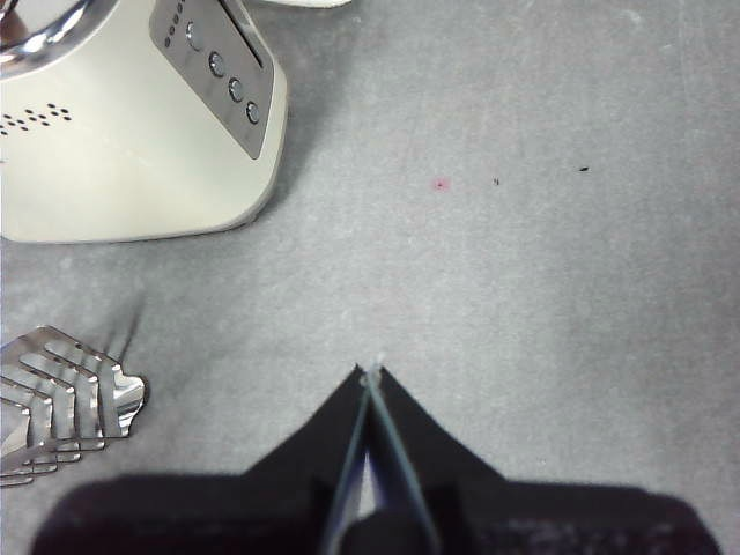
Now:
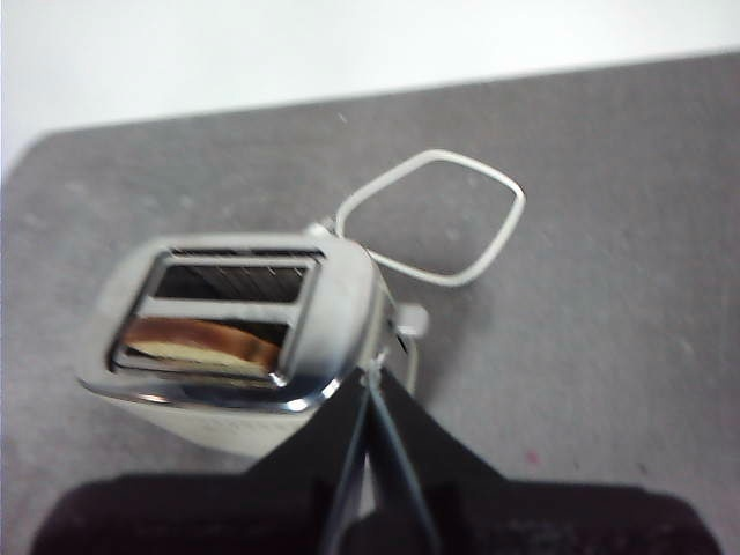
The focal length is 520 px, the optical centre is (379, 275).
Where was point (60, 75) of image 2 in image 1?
out of view
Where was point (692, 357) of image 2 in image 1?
[638, 29]
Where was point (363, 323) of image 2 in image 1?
out of view
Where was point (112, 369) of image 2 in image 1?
out of view
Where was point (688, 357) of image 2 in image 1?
[634, 30]
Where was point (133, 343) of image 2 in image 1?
out of view
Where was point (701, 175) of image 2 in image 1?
out of view
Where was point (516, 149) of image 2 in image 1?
out of view
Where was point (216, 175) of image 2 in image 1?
out of view
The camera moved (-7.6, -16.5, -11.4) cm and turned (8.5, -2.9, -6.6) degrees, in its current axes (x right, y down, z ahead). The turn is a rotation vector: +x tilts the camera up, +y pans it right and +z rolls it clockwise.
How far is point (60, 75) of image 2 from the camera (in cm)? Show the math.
In image 1: out of view, so can't triangulate
Depth by eye ≈ 88.8 cm
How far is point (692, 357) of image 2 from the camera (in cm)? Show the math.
In image 1: (638, 29)
Lens distortion: small
Corrected for the turn = (638, 29) rotated by (-8.5, 2.9, 6.6) degrees = (679, 144)
Parallax in y = 144 - 357 = -213 px
Pixels from centre = 144 - 275 = -131 px
Depth = (focal length * move down - pixels from centre * move ahead) / parallax = (520 * (-16.5) - (-131) * (-11.4)) / (-213) = (-8580 - 1493.4) / (-213) = -10073.4 / (-213) = 47.3 cm
